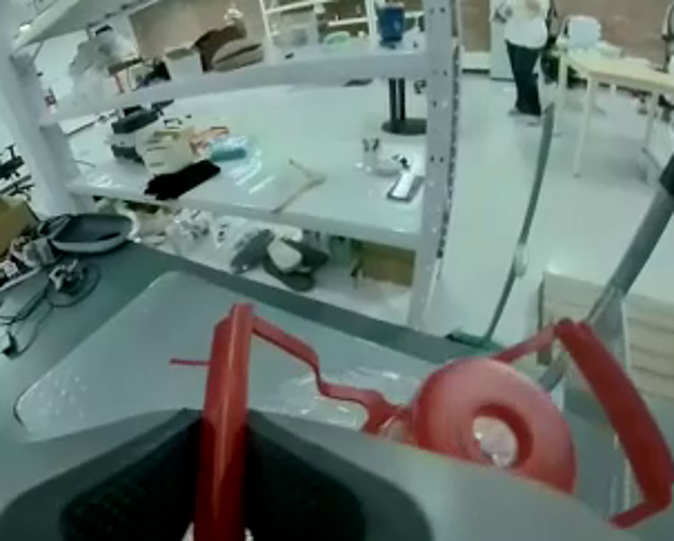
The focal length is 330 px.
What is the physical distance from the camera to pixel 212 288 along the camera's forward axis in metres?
0.942

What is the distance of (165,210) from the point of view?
1.860 meters

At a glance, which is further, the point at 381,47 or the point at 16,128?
the point at 16,128

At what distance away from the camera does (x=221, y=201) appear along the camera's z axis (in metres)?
1.095

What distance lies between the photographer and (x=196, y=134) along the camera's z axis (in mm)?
1542

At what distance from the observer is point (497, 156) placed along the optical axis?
2.705m

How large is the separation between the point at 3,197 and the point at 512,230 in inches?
134.75

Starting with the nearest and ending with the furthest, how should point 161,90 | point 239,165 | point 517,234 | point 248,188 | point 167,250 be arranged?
point 161,90 < point 248,188 < point 239,165 < point 167,250 < point 517,234

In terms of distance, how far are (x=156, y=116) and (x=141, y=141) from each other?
20.9 cm

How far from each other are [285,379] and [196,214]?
1455 mm

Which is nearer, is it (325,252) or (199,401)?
(199,401)

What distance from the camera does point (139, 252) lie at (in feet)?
4.659

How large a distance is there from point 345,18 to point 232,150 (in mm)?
5095

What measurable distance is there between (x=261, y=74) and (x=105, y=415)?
92.3 cm

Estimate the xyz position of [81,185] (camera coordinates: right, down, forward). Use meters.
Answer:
(-1.385, -0.477, 1.450)

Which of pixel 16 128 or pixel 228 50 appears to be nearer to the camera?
pixel 228 50

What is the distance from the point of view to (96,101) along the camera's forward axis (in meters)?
1.007

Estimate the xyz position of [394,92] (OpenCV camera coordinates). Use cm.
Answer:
(61.9, -165.6, 306.9)

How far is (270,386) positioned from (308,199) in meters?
0.598

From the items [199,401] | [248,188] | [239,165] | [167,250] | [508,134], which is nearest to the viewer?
[199,401]

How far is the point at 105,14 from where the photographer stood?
121.1cm

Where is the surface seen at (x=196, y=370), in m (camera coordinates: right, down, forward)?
(-0.317, 0.243, 0.727)

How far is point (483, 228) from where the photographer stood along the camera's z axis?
6.477 ft
